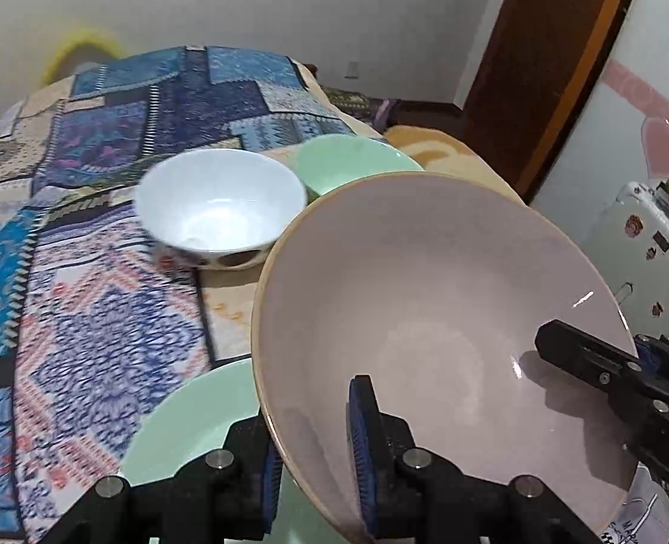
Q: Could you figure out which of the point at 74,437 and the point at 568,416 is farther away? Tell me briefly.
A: Farther: the point at 74,437
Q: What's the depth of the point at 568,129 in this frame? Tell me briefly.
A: Approximately 1057 mm.
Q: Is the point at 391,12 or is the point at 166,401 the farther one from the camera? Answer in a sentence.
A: The point at 391,12 is the more distant one.
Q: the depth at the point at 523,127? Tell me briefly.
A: Close to 1765 mm.
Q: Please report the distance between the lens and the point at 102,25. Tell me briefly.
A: 947 mm.
